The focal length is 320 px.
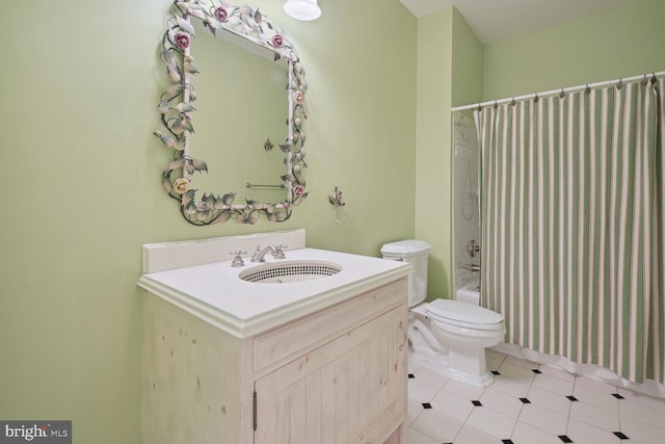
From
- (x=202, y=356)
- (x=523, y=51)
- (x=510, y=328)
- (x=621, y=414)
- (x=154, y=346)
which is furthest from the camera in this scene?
(x=523, y=51)

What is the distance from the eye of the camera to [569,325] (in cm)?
203

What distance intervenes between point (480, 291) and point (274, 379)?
6.54 feet

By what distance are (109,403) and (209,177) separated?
0.84 m

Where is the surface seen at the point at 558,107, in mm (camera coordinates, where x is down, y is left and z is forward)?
(-729, -1441, 2037)

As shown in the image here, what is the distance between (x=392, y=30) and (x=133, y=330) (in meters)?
2.41

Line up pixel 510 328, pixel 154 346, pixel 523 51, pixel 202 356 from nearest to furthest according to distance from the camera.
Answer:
1. pixel 202 356
2. pixel 154 346
3. pixel 510 328
4. pixel 523 51

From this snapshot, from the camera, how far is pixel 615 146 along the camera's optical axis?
73.2 inches

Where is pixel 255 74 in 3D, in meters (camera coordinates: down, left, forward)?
(-0.66, 0.35, 1.42)

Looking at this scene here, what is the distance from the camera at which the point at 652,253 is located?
1798mm

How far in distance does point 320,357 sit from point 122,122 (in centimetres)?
98

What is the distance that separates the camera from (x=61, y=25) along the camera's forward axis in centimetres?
93

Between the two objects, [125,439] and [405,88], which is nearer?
[125,439]

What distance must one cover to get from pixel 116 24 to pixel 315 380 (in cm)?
127

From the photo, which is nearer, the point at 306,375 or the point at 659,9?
the point at 306,375

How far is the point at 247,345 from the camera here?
2.41 feet

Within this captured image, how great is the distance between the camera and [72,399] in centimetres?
98

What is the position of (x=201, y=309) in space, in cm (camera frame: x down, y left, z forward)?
(22, 33, 81)

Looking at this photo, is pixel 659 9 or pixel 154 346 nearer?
pixel 154 346

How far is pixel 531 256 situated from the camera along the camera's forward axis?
2141 mm

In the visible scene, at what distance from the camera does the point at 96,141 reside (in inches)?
39.1

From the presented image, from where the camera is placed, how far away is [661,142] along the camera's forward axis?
1776 mm

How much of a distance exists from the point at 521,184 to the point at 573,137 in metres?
0.39
